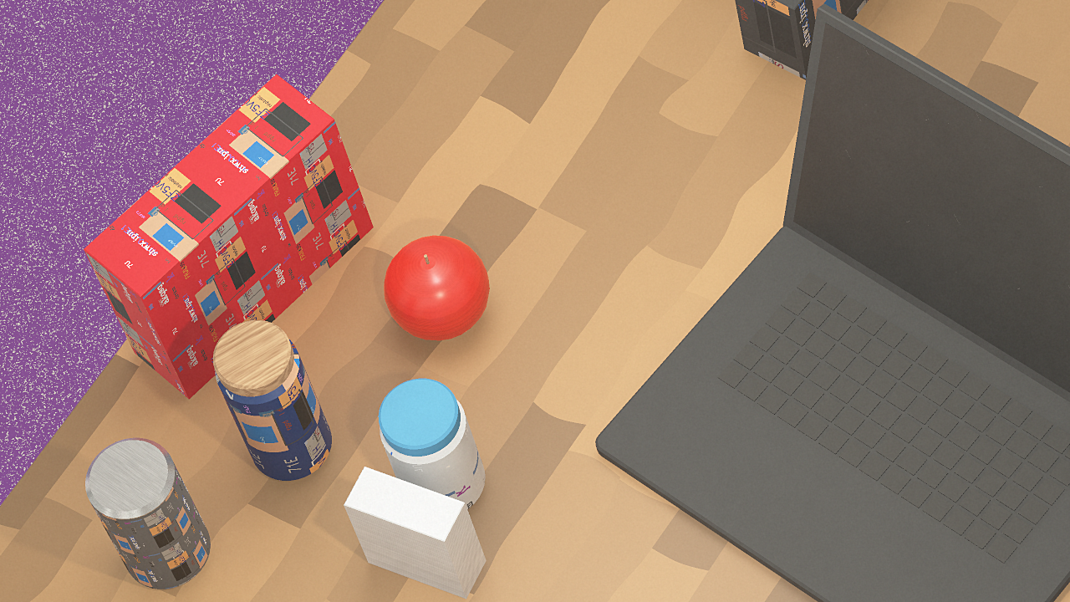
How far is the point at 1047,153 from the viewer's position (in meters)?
2.638

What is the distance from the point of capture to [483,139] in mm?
2966

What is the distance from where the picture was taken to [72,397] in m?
4.007

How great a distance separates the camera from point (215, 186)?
2.793 metres

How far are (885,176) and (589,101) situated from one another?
303 millimetres

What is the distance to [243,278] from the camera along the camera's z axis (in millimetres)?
2842

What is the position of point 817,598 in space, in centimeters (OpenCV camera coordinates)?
(20.3, 21.3, 270.9)

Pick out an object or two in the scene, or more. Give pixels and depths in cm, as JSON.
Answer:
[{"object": "box", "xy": [415, 532], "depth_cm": 269.2}, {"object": "laptop", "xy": [884, 352], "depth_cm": 279.8}]

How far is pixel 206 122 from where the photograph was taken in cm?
416.2

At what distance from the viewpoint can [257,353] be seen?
2727 mm

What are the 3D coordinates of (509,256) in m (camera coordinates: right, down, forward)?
(-0.020, -0.034, 2.907)

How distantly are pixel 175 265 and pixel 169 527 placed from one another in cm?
19.2

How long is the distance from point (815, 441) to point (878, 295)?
13.1cm

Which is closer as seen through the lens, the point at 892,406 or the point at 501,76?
the point at 892,406

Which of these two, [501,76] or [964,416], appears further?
[501,76]

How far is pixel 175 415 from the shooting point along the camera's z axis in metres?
2.880

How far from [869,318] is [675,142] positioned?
23.1 cm

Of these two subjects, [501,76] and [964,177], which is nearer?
[964,177]
